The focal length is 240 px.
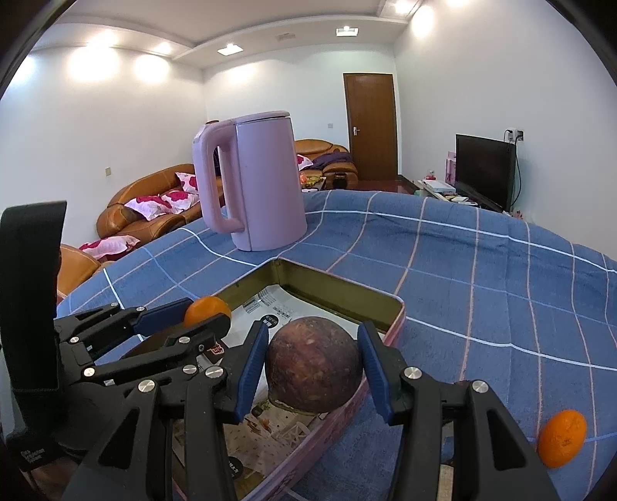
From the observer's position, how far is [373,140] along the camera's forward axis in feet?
12.15

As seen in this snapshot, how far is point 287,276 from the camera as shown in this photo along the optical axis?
26.2 centimetres

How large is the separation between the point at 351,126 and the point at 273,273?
4.21m

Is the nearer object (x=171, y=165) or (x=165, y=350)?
(x=165, y=350)

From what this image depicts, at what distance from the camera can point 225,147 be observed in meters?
0.29

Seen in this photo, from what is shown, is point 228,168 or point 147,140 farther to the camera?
point 147,140

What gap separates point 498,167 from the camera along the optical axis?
107.2cm

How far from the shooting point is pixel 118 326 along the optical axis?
119 millimetres

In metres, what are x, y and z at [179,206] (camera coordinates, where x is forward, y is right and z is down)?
(2.112, -1.353, -0.600)

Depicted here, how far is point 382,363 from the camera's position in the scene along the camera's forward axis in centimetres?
8.0

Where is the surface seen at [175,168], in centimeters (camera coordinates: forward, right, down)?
(268.8, -186.8, -134.0)

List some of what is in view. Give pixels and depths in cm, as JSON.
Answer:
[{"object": "brown fruit", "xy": [313, 362], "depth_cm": 9.1}]

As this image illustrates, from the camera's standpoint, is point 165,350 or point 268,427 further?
point 268,427

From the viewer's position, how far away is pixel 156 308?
0.479 feet

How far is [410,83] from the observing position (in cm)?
254.5

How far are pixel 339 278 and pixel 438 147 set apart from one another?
287.4 cm

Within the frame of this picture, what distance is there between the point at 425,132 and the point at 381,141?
1.28m

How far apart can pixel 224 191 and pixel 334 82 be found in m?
4.22
